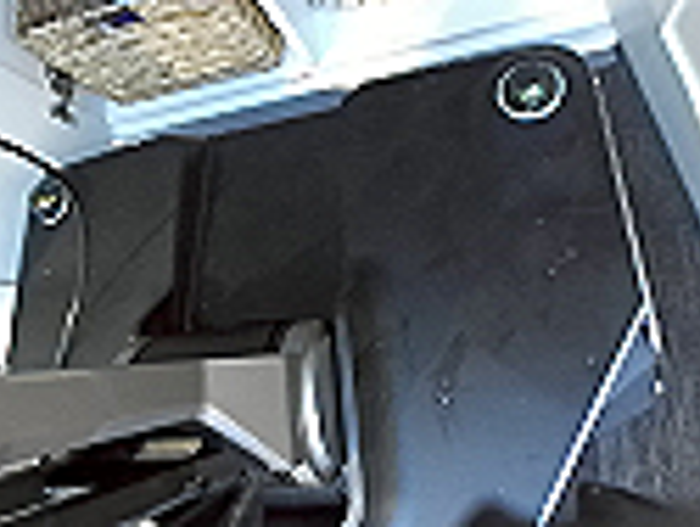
the woven basket at (142, 42) depth (from camera): 653 millimetres
the spot at pixel (58, 30) depth beyond the spot at pixel (322, 333): 238 millimetres
the spot at pixel (400, 131) distance to camera: 471 millimetres
the spot at pixel (271, 277) vs the spot at pixel (243, 114) nearer: the spot at pixel (271, 277)
